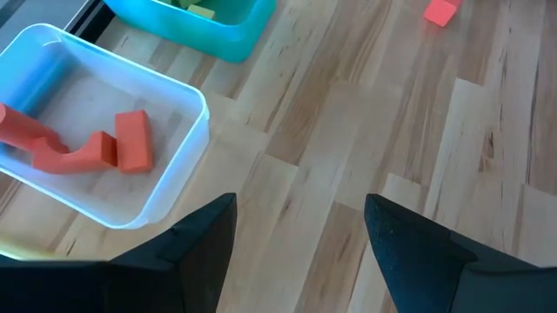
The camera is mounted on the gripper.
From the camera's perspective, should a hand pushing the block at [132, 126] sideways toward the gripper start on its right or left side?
left
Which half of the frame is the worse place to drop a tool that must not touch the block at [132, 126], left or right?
left
